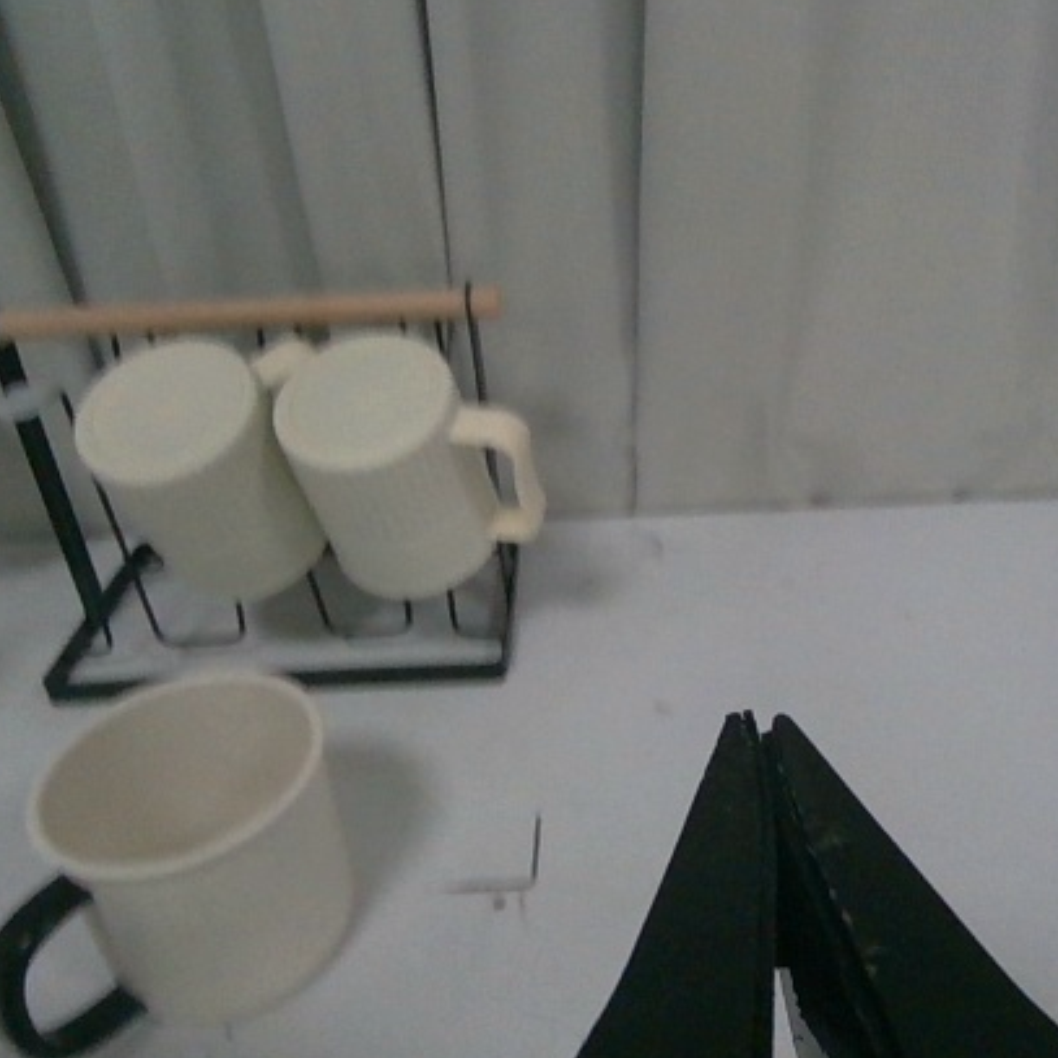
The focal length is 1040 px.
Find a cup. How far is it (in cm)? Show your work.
Location: (183, 820)
Endpoints: (115, 707), (191, 1023)
Span in pixels = √((191 − 115)² + (1023 − 707)²) = 325 px
Physical span ≈ 10.9 cm
Depth = focal length × physical span / span in pixels = 1040 × 10.9 / 325 = 34.9 cm
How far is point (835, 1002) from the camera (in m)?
0.075
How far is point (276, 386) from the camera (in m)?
0.429
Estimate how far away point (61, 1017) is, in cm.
35.6
